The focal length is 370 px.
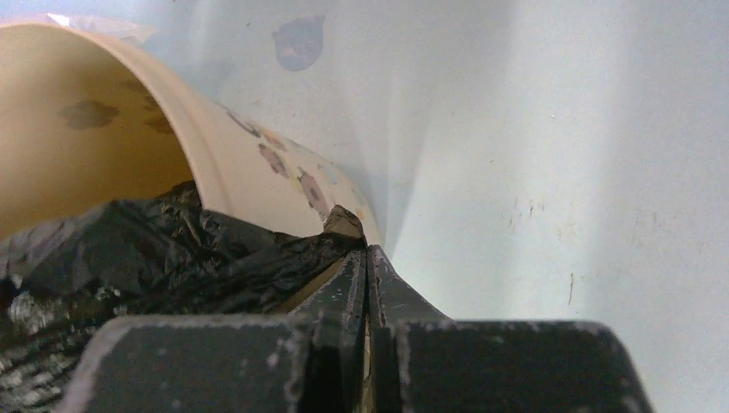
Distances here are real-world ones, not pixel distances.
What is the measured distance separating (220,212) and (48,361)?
0.218 feet

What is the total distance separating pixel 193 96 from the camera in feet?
0.490

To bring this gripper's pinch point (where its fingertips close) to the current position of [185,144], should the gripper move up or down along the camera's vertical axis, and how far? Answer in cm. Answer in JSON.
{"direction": "up", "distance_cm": 3.8}

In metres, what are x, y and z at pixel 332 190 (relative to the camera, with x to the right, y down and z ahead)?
(-0.024, -0.011, 0.249)

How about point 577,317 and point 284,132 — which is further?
point 284,132

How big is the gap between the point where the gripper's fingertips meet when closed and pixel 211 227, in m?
0.058

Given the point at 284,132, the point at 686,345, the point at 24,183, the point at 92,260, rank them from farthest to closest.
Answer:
the point at 284,132
the point at 686,345
the point at 24,183
the point at 92,260

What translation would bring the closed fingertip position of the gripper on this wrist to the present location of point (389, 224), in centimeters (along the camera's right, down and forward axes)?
(2.2, 0.0, 20.3)

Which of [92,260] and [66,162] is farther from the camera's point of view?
[66,162]

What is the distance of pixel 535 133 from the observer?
0.316 meters

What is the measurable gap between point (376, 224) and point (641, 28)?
27.3cm

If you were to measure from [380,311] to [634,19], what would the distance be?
35.1 cm

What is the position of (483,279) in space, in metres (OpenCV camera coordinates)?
(0.102, 0.064, 0.325)

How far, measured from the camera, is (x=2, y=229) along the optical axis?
0.218 meters

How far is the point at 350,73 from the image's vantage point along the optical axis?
372 millimetres

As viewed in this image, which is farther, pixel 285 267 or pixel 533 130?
pixel 533 130

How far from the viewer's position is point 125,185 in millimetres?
272

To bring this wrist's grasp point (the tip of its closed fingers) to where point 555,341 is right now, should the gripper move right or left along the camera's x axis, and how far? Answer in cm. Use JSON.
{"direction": "right", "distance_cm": 1.8}

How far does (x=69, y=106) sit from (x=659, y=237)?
417mm

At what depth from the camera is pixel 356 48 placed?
14.61 inches

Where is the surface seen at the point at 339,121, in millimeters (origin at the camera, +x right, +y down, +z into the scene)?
(-29, -85, 374)

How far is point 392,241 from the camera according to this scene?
351 millimetres

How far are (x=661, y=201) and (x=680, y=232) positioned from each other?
27 millimetres

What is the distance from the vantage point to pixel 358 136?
366mm

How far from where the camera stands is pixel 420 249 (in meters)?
0.343

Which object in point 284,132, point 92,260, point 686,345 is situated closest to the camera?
point 92,260

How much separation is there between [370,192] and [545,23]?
21.3 cm
